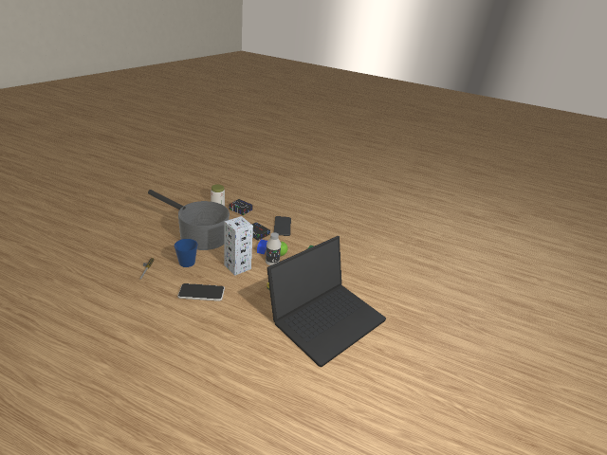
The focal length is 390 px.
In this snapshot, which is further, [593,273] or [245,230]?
[593,273]

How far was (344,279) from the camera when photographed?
147.8 centimetres

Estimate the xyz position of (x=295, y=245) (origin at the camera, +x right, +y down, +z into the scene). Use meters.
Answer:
(-0.034, 0.078, 1.631)

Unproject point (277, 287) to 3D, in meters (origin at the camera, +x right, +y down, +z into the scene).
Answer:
(-0.082, 0.188, 1.209)

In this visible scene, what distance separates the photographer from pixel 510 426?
1027 mm

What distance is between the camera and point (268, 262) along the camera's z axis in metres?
1.493

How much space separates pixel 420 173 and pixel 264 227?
1.252m

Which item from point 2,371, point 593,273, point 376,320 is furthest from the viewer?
point 593,273

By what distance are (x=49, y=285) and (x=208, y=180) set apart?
958mm

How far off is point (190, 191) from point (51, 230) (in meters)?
0.624

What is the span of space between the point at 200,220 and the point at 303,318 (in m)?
0.689

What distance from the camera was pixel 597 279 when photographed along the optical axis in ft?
5.457

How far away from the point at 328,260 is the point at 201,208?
0.633 meters

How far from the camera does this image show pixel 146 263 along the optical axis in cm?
141.8

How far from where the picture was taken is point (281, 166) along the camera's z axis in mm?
2329

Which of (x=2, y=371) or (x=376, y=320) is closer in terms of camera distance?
(x=2, y=371)

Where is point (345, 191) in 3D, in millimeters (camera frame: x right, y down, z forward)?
(232, -195, 2125)

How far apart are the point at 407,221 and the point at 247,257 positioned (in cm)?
88.7

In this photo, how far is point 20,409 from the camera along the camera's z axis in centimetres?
92.6

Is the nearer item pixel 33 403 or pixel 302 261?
pixel 33 403

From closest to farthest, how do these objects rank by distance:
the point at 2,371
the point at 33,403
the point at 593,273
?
the point at 33,403, the point at 2,371, the point at 593,273

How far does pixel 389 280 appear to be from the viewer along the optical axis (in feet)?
4.928

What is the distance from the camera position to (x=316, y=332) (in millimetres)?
1216
